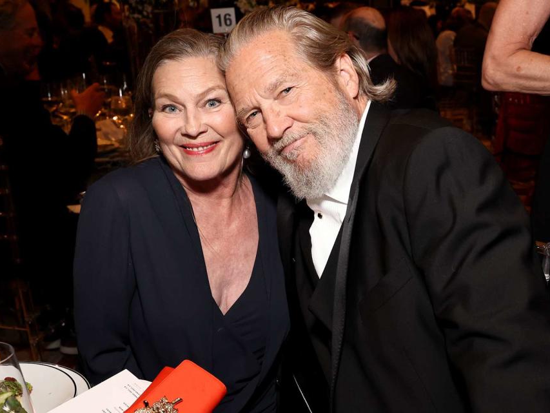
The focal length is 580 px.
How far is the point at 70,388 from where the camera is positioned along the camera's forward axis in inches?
50.5

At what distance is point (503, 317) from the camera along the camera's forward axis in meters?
1.10

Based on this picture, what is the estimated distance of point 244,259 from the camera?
2.07 meters

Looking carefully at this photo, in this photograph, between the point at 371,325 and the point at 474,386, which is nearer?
the point at 474,386

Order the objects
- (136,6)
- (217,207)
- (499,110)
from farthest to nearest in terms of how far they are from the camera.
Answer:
1. (499,110)
2. (136,6)
3. (217,207)

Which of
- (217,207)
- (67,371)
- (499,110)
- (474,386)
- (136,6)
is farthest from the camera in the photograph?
(499,110)

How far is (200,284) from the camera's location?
6.15ft

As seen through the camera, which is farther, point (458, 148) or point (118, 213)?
point (118, 213)

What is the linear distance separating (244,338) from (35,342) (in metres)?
2.05

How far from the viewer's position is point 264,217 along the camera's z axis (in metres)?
2.08

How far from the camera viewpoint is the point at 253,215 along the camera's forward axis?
2.15m

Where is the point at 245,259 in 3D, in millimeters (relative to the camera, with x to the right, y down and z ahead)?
(-104, 190, 2071)

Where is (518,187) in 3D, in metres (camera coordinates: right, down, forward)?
(2.61, -0.20, 6.20)

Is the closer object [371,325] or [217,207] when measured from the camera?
[371,325]

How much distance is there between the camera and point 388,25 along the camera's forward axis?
17.0 feet

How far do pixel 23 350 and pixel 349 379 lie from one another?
297cm

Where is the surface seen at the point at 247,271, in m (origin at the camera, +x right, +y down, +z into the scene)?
(-0.10, 0.23, 2.05)

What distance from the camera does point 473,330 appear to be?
1132 mm

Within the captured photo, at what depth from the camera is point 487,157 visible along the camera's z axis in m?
1.21

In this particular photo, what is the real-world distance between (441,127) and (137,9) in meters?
3.40

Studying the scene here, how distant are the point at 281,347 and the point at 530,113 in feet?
14.1

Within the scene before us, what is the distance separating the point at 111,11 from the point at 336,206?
25.0ft

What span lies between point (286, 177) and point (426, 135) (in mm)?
557
